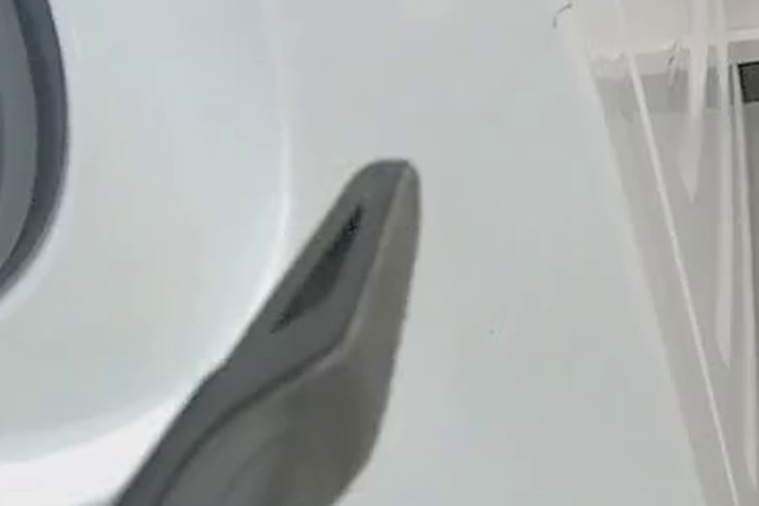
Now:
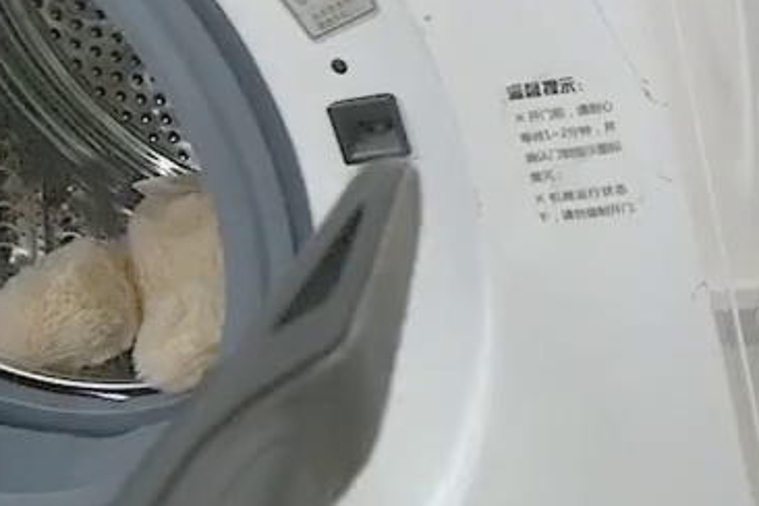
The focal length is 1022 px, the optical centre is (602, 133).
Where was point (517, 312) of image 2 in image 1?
[309, 54]
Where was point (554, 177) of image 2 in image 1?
out of view
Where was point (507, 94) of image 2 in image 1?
out of view
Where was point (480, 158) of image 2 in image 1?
out of view
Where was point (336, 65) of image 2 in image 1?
out of view
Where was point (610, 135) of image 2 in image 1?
out of view
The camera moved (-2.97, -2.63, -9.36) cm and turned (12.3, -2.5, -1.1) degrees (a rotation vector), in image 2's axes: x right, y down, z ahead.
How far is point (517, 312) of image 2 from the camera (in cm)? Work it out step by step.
In image 1: (309, 54)
Lens distortion: small
Corrected for the turn = (309, 54) rotated by (-12.3, 2.5, 1.1) degrees = (355, 269)
Shift in x = 355 − 517 = -162 px
Pixels from centre = 355 − 602 = -247 px
Depth = (focal length × move right − pixels from centre × move ahead) ÷ shift = (1022 × (-2.97) − (-247) × (-9.36)) ÷ (-162) = (-3035.34 − 2311.92) ÷ (-162) = -5347.26 ÷ (-162) = 33.0 cm
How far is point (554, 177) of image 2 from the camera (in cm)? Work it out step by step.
In image 1: out of view, so can't triangulate
Depth by eye ≈ 30.7 cm
